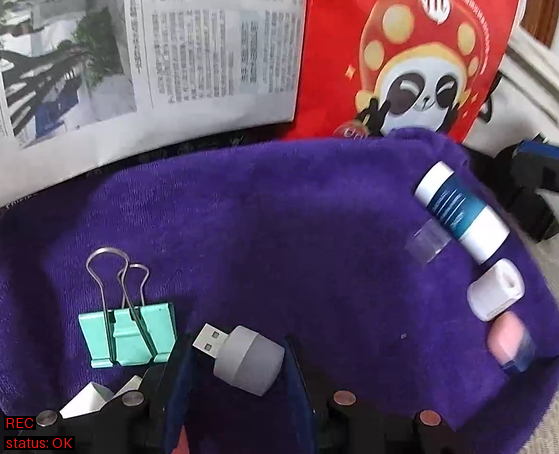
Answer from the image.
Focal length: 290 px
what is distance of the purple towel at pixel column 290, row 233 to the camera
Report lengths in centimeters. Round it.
Approximately 17 cm.
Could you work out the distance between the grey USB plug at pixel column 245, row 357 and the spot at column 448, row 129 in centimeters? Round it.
Approximately 28 cm.
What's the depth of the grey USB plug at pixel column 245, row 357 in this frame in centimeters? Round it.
Approximately 10 cm.
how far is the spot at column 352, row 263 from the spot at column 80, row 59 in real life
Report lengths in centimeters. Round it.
Approximately 17 cm.
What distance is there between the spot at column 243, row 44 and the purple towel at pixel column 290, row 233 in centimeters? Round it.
Approximately 11 cm.
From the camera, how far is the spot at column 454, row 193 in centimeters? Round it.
Approximately 18 cm.
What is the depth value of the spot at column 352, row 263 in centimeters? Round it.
Approximately 16 cm.
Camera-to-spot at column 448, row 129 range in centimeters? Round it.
Approximately 25 cm.
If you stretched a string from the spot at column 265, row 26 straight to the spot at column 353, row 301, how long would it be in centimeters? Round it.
Approximately 15 cm.
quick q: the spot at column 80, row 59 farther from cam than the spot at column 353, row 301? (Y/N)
N.
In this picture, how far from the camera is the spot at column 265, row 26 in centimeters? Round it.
Approximately 13 cm.
